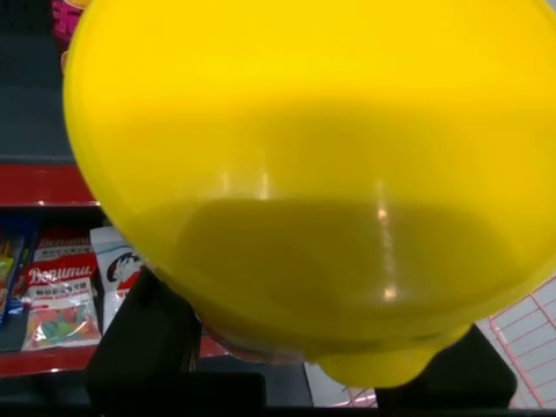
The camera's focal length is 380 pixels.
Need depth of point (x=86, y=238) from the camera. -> It's 75.2 cm away.
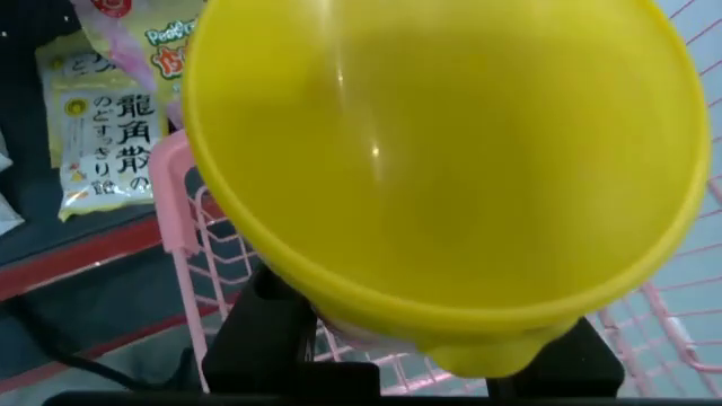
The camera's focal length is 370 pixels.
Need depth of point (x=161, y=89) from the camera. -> It's 38.9 cm away.
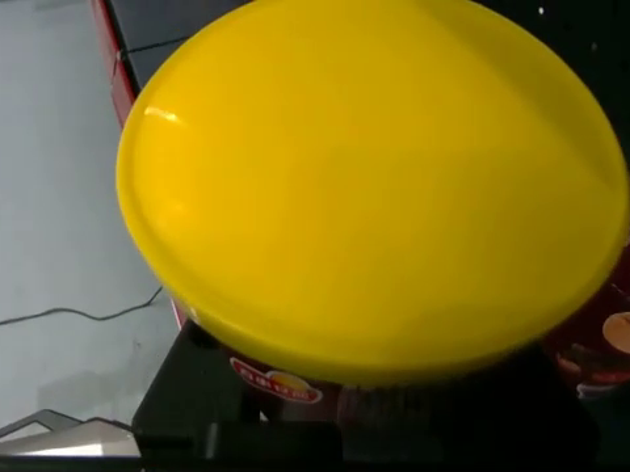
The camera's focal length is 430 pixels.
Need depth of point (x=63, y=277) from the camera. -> It's 126.1 cm away.
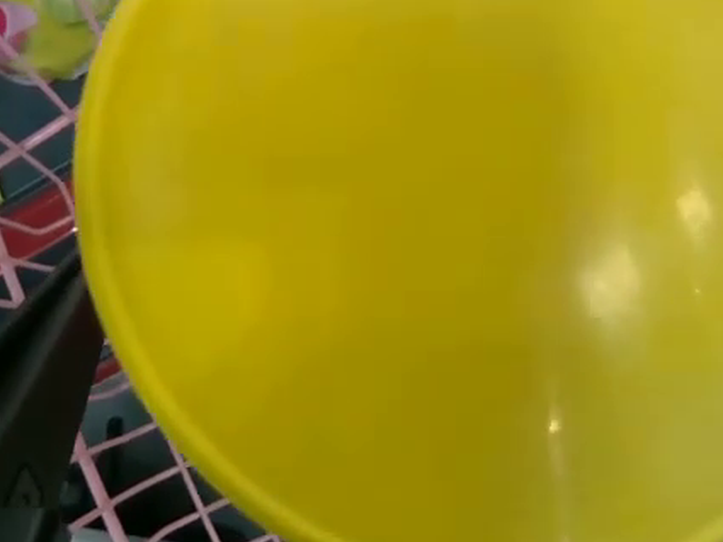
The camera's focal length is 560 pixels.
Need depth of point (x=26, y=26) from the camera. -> It's 30.3 cm away.
